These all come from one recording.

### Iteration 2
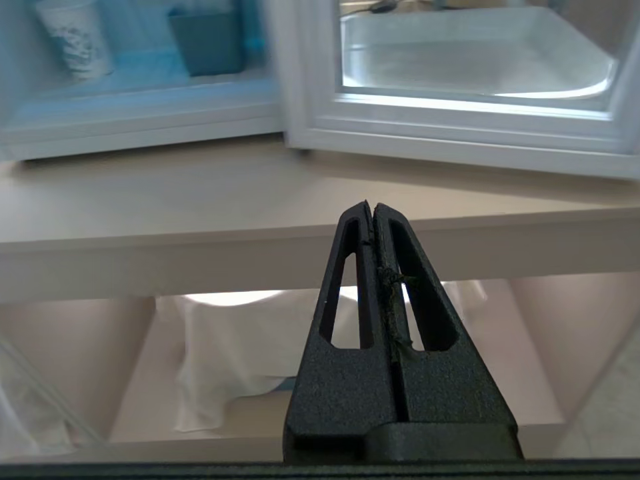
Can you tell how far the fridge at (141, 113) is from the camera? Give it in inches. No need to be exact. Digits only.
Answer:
20
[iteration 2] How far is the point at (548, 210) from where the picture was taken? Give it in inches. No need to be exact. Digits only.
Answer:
16
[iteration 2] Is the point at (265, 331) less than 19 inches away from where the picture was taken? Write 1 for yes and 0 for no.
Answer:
0

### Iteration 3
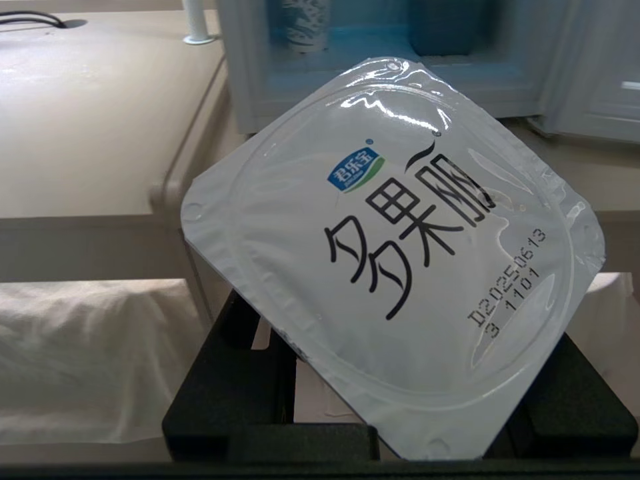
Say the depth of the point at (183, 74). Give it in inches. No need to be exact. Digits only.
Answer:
27
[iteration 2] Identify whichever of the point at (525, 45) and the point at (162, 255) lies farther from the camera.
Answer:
point at (525, 45)
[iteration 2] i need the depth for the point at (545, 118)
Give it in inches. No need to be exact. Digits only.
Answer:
16
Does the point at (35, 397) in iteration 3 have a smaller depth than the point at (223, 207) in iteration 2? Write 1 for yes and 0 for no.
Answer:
0
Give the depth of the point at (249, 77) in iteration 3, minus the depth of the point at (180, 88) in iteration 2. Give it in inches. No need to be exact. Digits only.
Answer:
-3
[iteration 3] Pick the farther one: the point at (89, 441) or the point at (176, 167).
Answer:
point at (89, 441)
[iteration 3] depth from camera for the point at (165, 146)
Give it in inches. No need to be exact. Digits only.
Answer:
20
